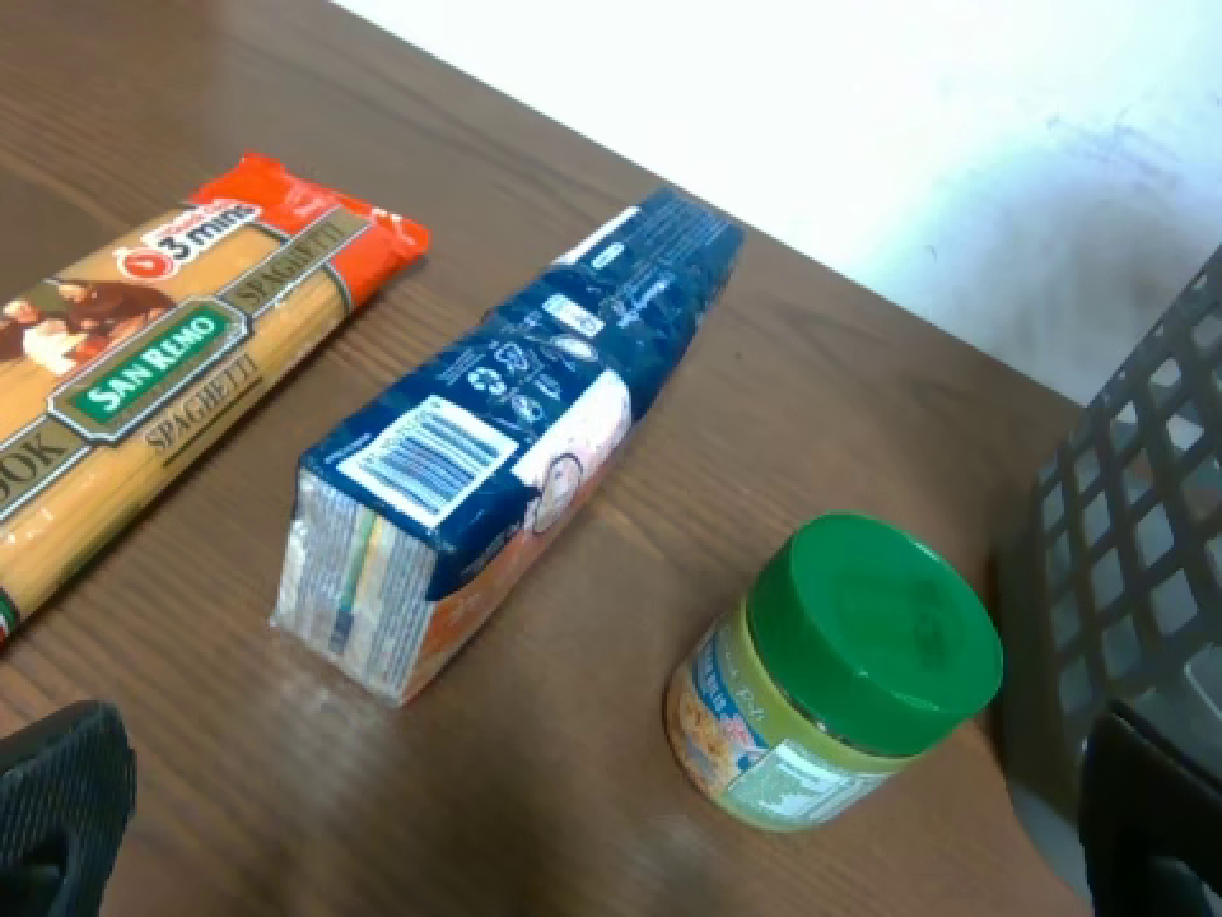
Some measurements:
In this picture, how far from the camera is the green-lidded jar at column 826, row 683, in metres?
0.215 metres
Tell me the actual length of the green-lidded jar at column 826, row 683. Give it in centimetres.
10.0 centimetres
